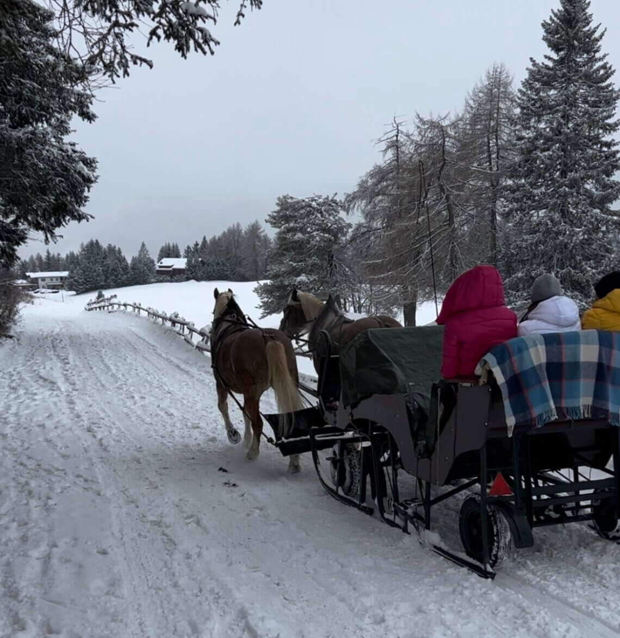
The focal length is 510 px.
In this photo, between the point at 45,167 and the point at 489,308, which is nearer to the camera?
the point at 489,308

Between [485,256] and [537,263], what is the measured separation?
1773mm

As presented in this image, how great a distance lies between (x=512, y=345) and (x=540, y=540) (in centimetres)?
179

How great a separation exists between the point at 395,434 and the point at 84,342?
1673cm

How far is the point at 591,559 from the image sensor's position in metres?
3.53

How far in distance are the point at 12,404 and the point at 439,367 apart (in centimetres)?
825

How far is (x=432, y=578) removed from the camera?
3.41 m

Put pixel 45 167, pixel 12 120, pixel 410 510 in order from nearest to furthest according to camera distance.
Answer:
pixel 410 510 → pixel 12 120 → pixel 45 167

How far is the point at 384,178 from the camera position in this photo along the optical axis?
65.4 feet

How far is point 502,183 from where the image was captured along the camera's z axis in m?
19.9

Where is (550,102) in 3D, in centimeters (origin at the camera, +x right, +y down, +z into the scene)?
(840, -755, 1772)

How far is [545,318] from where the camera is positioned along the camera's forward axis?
3494mm

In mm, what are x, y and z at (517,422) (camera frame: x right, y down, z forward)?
(1302, 650, 3184)

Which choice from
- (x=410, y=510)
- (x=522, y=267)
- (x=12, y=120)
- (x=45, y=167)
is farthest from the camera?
(x=522, y=267)

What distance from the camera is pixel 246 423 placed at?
732cm

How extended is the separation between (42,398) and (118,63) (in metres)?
7.59

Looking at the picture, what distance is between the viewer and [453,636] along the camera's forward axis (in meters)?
2.80

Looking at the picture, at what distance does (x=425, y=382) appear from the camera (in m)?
4.61

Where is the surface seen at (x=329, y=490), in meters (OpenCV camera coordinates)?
(0.21, 1.78, 5.25)

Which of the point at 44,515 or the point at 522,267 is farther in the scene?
the point at 522,267

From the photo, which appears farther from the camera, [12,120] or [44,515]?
[12,120]

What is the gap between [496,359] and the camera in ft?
10.5

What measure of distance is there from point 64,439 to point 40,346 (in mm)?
11213
